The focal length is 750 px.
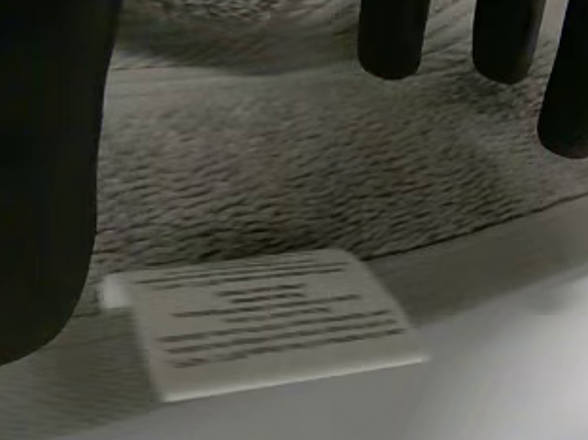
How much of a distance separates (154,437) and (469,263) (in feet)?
0.290

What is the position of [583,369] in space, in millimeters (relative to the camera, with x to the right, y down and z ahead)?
(72, 37, 176)

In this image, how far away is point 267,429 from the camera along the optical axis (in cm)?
14.5

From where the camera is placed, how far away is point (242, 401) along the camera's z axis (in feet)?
0.483

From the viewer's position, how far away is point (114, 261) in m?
0.161

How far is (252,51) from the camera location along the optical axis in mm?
199

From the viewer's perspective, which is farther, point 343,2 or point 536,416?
point 343,2

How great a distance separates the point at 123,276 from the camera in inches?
6.22

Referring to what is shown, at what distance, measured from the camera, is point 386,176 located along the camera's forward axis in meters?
0.192

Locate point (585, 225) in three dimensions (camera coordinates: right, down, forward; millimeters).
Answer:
(82, 1, 204)

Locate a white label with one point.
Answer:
[261, 327]

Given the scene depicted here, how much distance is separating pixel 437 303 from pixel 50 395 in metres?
0.087

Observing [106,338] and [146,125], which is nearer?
[106,338]

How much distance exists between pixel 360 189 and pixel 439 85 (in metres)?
0.048

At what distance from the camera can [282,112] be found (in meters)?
0.194

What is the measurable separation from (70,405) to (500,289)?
0.103 metres

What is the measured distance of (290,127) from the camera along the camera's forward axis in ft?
0.630
